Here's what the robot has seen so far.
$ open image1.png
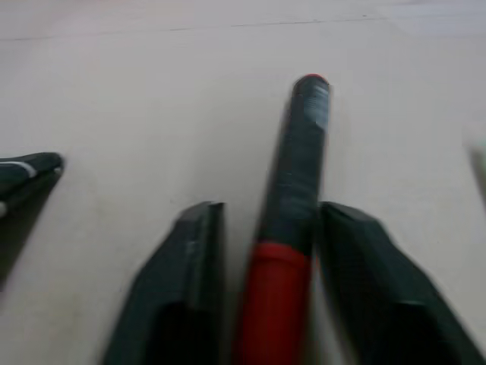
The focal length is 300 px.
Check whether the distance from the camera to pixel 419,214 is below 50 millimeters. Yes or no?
no
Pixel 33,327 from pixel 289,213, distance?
78 millimeters
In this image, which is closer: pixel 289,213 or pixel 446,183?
pixel 289,213
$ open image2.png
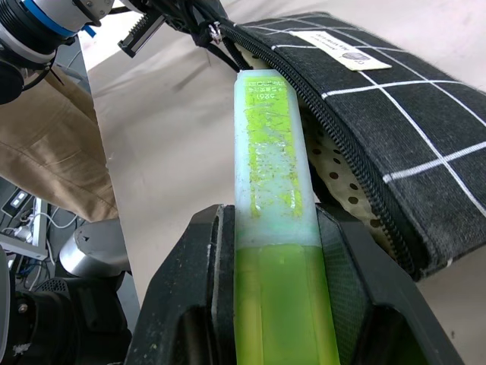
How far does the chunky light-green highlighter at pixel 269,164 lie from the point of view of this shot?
97 millimeters
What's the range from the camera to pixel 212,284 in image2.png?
64 millimeters
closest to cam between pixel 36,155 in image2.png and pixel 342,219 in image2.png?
pixel 342,219 in image2.png
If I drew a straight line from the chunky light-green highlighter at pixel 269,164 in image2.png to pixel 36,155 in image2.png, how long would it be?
779 millimeters
